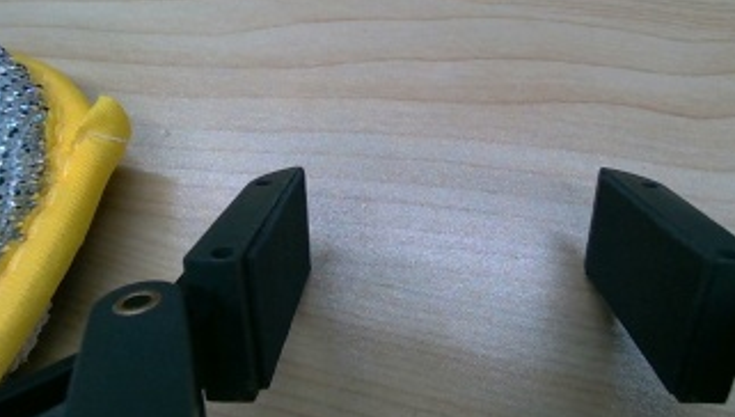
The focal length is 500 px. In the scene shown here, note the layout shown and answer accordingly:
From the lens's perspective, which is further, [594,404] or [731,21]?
[731,21]

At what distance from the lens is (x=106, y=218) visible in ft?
0.39

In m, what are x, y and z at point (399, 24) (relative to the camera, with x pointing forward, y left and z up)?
(0.139, -0.009, 0.053)

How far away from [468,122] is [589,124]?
0.03 meters

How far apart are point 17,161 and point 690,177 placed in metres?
0.14

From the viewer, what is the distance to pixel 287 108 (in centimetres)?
12.9

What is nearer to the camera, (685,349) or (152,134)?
(685,349)

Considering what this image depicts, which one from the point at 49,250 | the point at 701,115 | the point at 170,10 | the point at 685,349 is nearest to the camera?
the point at 685,349

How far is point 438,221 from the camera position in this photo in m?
0.11

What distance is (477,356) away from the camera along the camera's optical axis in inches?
3.89

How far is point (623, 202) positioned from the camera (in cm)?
7.8

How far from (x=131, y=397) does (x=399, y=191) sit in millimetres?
76

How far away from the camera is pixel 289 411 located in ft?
0.32

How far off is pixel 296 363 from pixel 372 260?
26mm

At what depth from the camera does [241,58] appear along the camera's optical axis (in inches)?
5.43

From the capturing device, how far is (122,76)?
0.14 metres

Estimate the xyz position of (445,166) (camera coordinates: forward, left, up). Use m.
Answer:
(0.118, -0.019, 0.010)

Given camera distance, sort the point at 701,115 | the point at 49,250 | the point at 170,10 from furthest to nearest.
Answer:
the point at 170,10 > the point at 701,115 > the point at 49,250

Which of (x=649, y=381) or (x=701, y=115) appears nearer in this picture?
(x=649, y=381)

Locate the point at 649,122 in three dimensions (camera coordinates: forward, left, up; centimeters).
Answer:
(11.9, -7.1, 2.2)

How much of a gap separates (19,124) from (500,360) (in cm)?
10.3

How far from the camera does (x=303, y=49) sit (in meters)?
0.14
